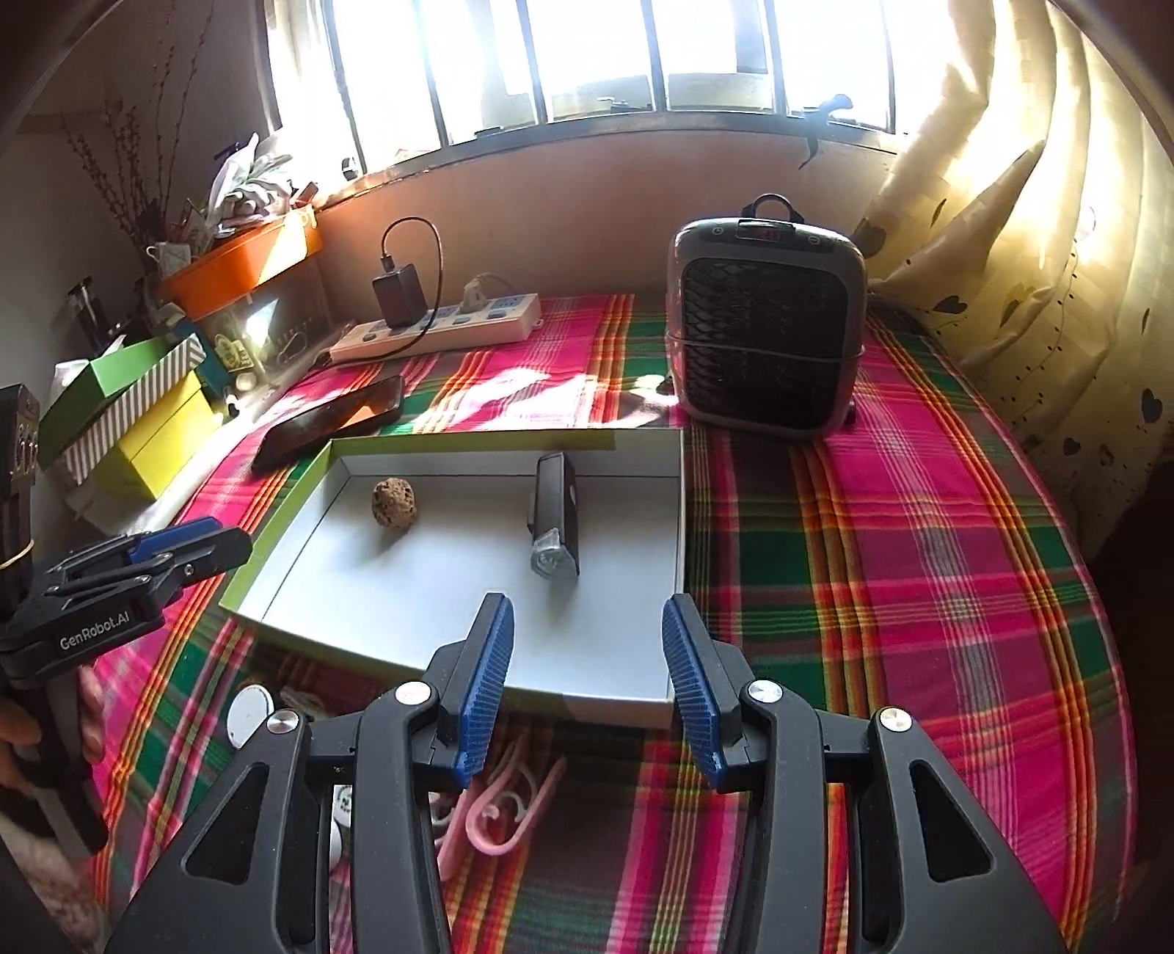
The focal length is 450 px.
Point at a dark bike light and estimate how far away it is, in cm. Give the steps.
Position in the image: (555, 525)
Edge pixels: (529, 517), (577, 515)
Apparent size = √((577 − 529)² + (517 − 515)²) = 48 px
Real size ≈ 2.3 cm
Depth = focal length × real size ÷ apparent size = 450 × 2.3 ÷ 48 = 21.6 cm
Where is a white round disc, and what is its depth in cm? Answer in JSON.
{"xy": [247, 716], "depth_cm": 14.5}
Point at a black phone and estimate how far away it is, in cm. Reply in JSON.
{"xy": [330, 422], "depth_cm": 35.7}
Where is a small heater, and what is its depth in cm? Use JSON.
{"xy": [767, 323], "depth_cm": 22.0}
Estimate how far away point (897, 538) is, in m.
0.205
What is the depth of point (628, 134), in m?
0.390
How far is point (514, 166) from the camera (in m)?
0.441
